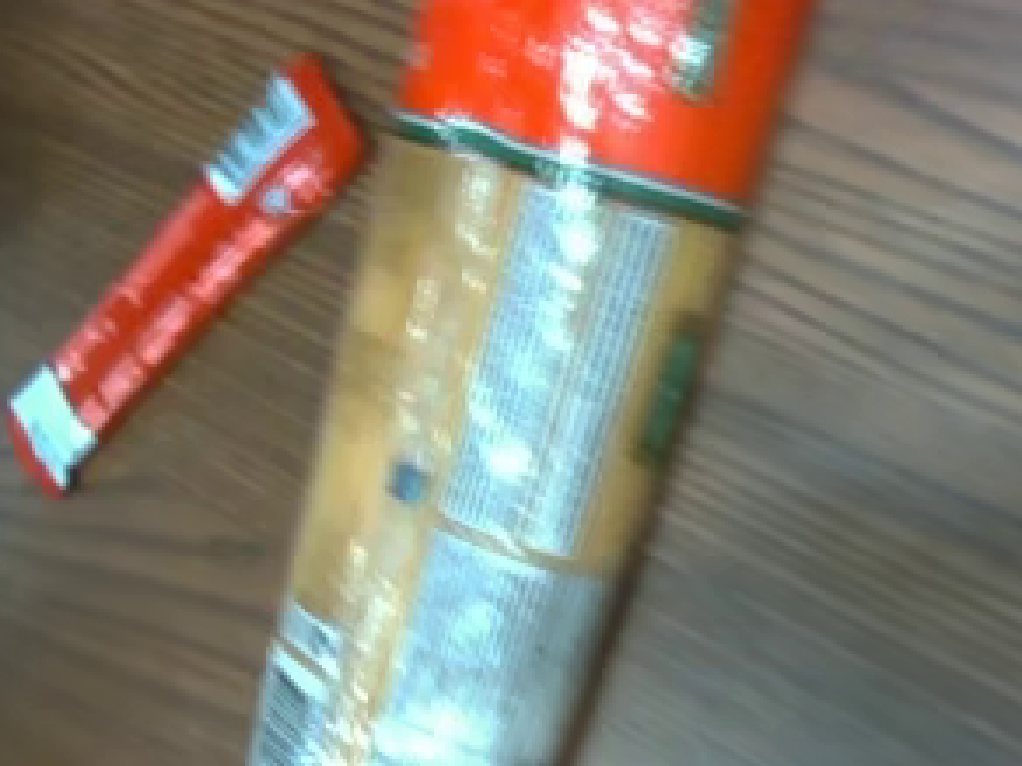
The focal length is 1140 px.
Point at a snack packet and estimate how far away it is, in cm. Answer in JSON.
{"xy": [617, 5], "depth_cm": 22.0}
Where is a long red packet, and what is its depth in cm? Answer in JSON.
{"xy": [292, 159], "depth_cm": 29.1}
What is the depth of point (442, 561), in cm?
25.8
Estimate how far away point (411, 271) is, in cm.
25.2
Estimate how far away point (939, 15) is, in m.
0.23
